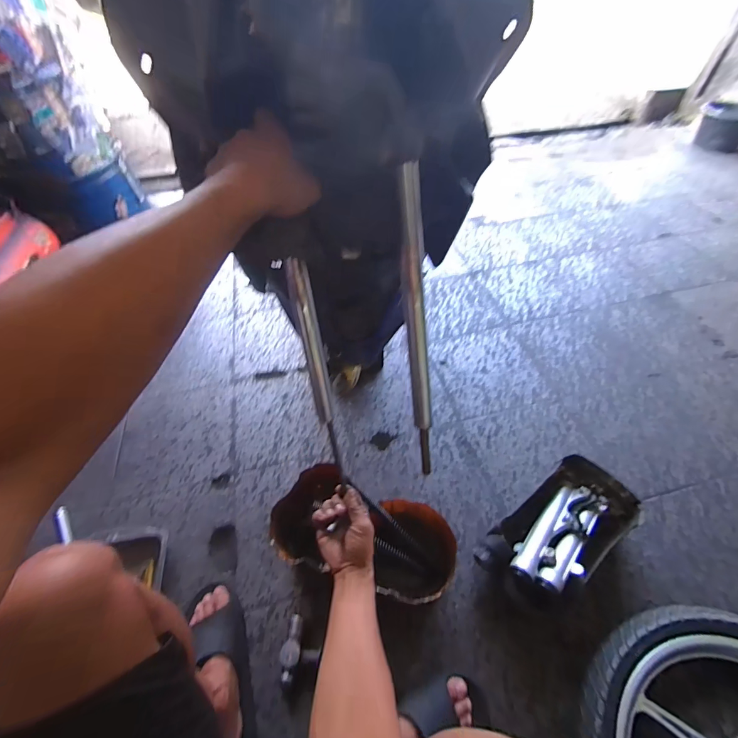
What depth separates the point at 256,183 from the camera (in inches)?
10.77

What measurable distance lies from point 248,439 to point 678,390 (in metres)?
1.195

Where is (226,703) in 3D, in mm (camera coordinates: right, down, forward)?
(-224, 528, 555)

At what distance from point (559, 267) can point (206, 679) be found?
153.3cm

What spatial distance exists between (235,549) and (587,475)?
797 mm

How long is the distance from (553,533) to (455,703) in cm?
33.8

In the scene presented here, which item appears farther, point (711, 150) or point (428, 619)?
point (711, 150)

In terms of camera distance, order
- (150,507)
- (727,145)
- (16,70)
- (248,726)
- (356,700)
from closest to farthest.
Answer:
1. (356,700)
2. (248,726)
3. (150,507)
4. (16,70)
5. (727,145)

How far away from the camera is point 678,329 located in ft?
3.775

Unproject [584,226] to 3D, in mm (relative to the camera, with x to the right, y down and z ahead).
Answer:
(927, -611, 1513)

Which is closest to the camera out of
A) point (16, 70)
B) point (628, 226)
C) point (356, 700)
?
point (356, 700)

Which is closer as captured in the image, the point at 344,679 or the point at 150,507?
the point at 344,679

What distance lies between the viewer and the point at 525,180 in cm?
178.4

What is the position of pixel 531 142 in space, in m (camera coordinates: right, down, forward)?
(1.016, -1.421, 2.204)

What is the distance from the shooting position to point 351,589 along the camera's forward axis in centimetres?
51.0

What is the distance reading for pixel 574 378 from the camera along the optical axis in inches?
40.95

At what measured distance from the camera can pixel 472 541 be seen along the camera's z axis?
772 millimetres

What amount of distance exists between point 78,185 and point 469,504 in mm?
1666

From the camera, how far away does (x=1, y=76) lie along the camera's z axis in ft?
3.296

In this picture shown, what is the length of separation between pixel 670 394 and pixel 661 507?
0.333 m

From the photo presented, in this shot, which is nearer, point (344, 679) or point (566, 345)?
point (344, 679)

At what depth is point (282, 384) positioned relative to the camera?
104.8cm

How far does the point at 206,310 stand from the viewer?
126.3 centimetres
